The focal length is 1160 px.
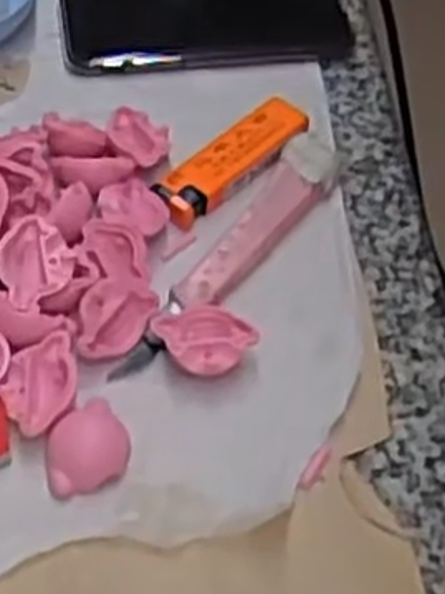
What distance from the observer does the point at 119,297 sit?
0.429 m

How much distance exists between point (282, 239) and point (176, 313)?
60 mm

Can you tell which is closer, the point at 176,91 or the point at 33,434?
the point at 33,434

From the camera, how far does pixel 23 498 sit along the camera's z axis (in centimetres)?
39.7

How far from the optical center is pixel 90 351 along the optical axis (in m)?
0.428

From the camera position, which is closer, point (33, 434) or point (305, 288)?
point (33, 434)

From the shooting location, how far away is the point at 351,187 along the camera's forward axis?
500 mm

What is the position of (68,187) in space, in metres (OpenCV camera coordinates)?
(-0.061, -0.043, 0.460)

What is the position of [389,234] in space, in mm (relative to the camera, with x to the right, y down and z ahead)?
(69, -26, 486)

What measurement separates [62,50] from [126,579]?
0.850 ft

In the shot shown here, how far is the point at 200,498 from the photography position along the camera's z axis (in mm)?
401

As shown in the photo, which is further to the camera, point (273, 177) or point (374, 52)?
point (374, 52)

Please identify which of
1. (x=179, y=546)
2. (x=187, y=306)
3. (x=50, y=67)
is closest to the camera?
(x=179, y=546)

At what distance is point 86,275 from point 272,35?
0.596 feet

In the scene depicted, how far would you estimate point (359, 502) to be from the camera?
0.408m

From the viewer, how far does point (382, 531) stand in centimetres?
40.2

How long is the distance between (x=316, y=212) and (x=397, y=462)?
118 millimetres

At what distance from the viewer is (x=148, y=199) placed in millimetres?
474

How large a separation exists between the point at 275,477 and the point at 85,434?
6.7 centimetres

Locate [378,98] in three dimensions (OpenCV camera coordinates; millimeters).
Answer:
(72, -92, 537)

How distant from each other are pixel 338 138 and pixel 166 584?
22.3 cm

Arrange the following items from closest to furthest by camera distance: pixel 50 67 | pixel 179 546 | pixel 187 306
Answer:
pixel 179 546
pixel 187 306
pixel 50 67

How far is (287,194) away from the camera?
19.02 inches
